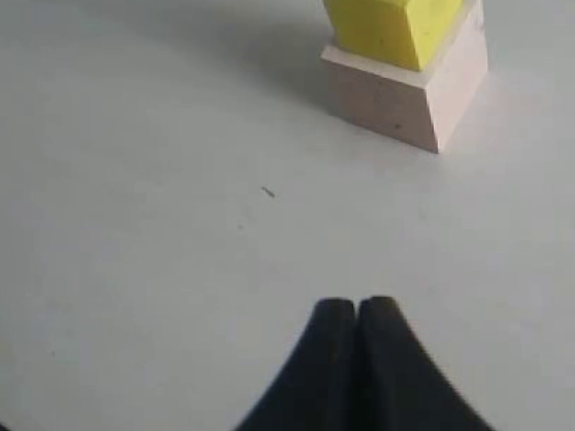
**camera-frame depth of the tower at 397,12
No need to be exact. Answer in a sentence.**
The distance from the camera to the tower at 397,12 is 15 inches.

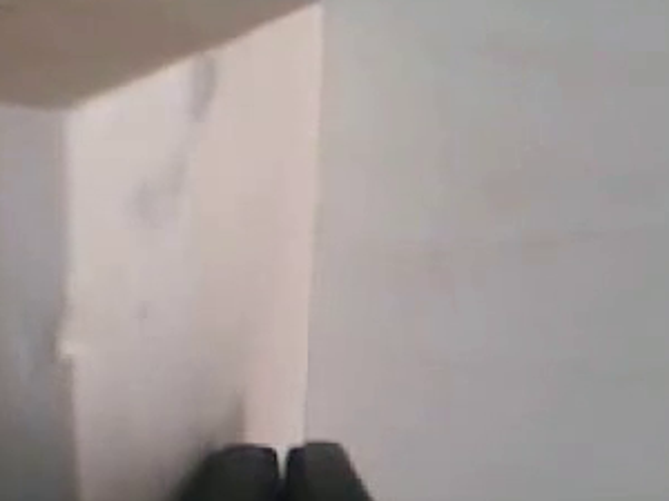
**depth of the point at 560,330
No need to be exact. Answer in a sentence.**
The distance from the camera to the point at 560,330 is 6 inches.

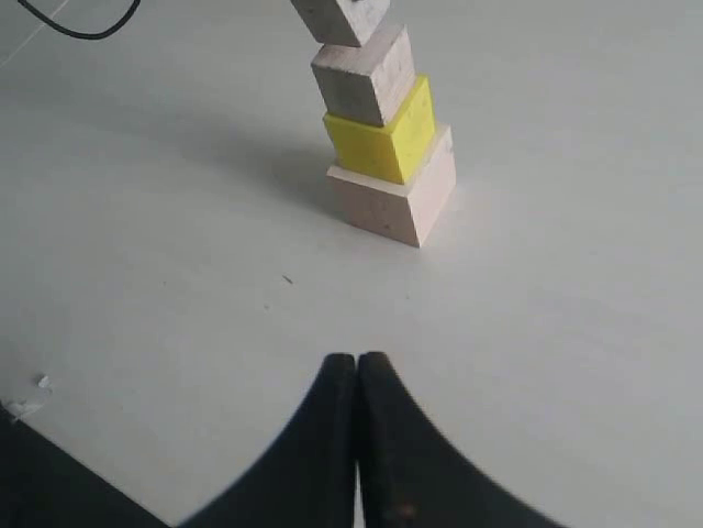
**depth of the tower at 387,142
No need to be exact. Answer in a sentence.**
The distance from the camera to the tower at 387,142 is 15 inches.

